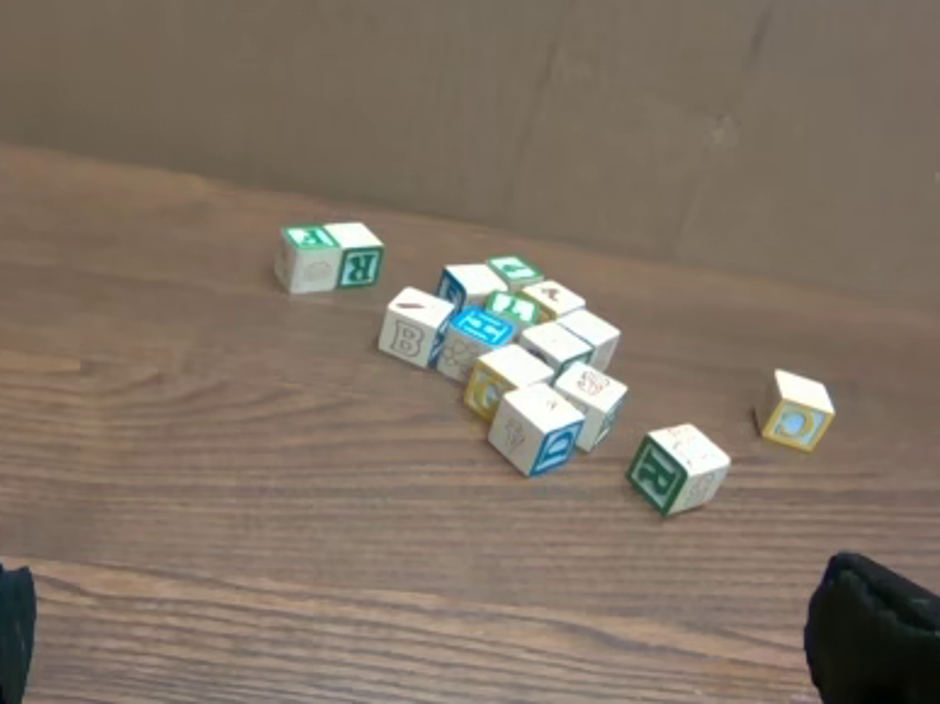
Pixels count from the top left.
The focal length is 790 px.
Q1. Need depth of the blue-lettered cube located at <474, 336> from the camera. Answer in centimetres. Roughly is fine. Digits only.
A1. 42

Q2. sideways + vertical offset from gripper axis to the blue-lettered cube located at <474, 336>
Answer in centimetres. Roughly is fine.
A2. right by 4; down by 12

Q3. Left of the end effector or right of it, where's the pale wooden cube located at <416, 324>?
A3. right

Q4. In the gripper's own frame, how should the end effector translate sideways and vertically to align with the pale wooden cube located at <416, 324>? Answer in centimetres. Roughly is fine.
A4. right by 1; down by 12

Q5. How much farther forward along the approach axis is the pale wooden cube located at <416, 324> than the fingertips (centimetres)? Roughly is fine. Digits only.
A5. 31

